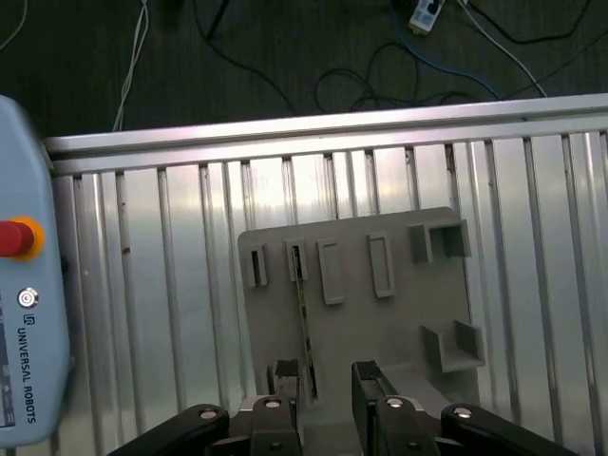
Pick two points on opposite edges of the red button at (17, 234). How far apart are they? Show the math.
Physical size ≈ 2.5 cm
Edges: (17, 222), (17, 255)
Size in pixels = 255 - 222 = 33 px
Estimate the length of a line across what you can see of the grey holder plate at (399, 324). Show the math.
Physical size ≈ 20.5 cm
Edges: (252, 347), (469, 318)
Size in pixels = √((469 - 252)² + (347 - 318)²) = 219 px
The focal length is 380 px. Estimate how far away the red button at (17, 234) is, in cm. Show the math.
Distance = focal length × physical size / size in pixels = 380 × 2.5 / 33 = 28.8 cm
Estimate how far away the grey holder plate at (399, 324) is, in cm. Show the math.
Distance = focal length × physical size / size in pixels = 380 × 20.5 / 219 = 35.6 cm
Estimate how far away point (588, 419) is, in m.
0.362
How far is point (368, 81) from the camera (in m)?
1.208
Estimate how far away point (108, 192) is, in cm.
35.4
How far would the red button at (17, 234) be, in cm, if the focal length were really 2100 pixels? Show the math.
Distance = focal length × physical size / size in pixels = 2100 × 2.5 / 33 = 159.1 cm
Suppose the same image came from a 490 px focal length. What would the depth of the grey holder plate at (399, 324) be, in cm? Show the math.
Distance = focal length × physical size / size in pixels = 490 × 20.5 / 219 = 45.9 cm
